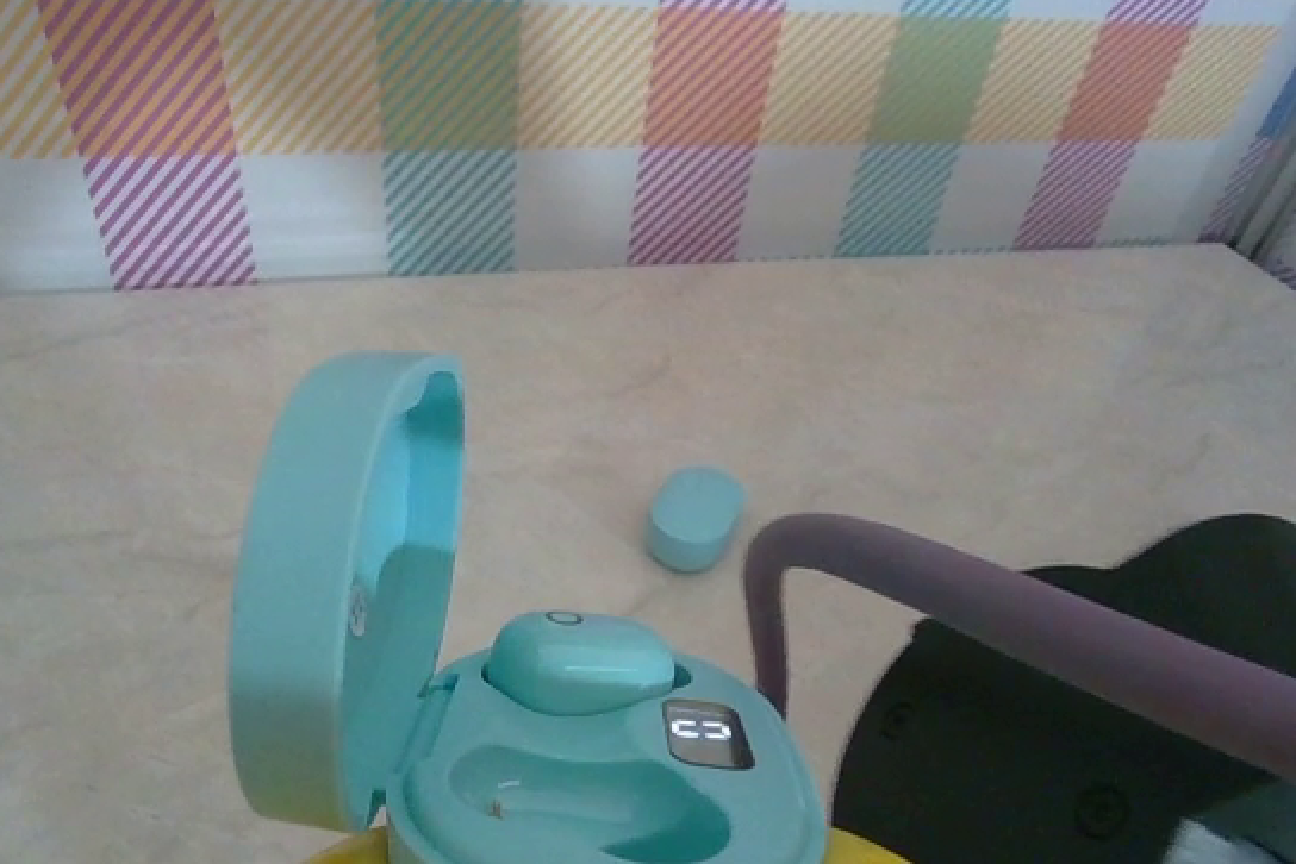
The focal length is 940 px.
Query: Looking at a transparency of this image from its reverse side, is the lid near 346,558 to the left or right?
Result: right
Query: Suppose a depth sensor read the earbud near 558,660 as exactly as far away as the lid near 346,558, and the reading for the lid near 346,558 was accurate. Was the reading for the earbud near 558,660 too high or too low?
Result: too low
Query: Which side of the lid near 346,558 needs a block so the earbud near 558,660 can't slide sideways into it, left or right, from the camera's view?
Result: right
